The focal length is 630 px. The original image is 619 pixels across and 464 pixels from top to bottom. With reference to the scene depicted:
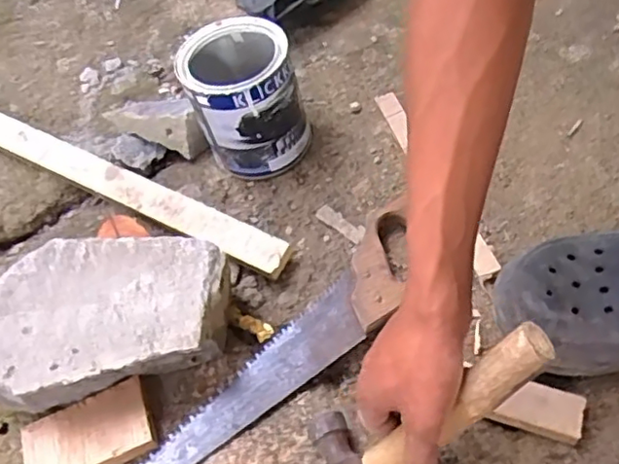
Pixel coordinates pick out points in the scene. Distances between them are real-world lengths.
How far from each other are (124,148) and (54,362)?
27.7cm

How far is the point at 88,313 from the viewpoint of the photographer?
52.7 cm

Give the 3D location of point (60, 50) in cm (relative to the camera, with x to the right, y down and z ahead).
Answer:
(-32.3, -23.8, 83.4)

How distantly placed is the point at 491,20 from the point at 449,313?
174 millimetres

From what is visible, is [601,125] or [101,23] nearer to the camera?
[601,125]

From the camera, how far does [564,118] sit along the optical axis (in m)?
0.667

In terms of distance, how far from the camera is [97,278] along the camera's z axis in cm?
54.4

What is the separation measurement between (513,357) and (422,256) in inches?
3.20

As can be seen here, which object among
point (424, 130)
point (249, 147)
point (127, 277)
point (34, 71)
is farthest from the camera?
point (34, 71)

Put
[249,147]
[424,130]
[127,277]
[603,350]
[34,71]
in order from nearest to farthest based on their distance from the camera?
[424,130] → [603,350] → [127,277] → [249,147] → [34,71]

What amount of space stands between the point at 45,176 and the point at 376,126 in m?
0.371

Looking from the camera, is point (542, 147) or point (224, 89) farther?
point (542, 147)

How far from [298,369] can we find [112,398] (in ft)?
0.519

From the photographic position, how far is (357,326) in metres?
0.558

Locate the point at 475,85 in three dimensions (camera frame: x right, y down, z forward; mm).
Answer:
(94, -84, 346)

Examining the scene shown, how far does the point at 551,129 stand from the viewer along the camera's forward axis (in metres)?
0.657

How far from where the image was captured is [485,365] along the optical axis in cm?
39.0

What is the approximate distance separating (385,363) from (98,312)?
0.824ft

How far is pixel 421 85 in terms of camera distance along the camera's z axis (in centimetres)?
36.0

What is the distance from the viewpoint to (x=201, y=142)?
2.287ft

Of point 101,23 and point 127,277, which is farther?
point 101,23

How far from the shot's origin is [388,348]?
1.337 feet

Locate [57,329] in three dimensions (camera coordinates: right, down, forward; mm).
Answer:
(-200, 77, 523)
